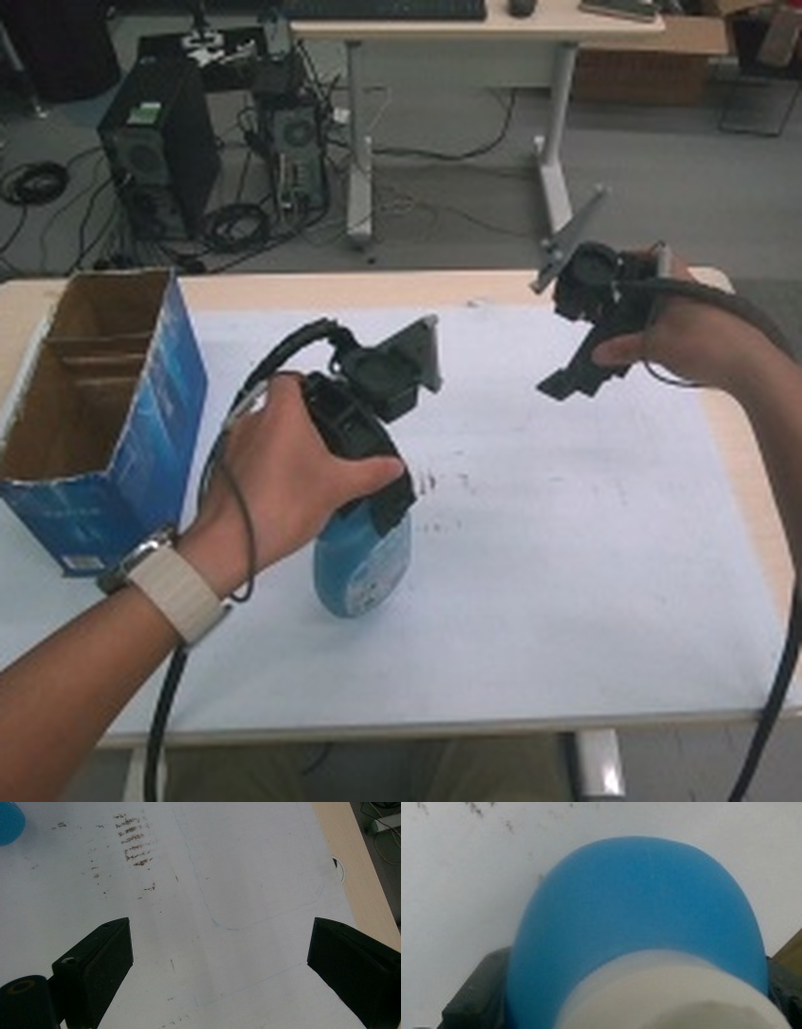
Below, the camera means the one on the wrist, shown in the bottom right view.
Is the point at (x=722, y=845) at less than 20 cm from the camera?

No.

